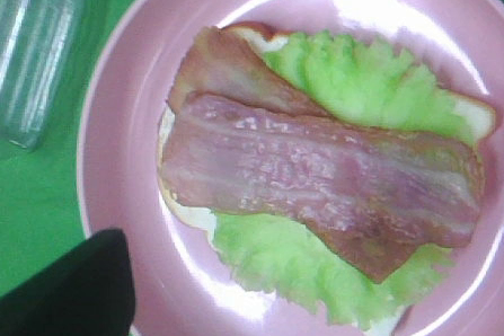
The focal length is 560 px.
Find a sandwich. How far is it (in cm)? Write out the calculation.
Position in the image: (323, 157)
Endpoints: (167, 99), (472, 234)
Apparent size = sqrt((472 - 167)^2 + (234 - 99)^2) = 334 px
Actual size ≈ 13.5 cm
Depth = focal length * actual size / apparent size = 560 * 13.5 / 334 = 22.6 cm
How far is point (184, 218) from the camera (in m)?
0.244
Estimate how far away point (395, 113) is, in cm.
21.9
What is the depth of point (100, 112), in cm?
24.5
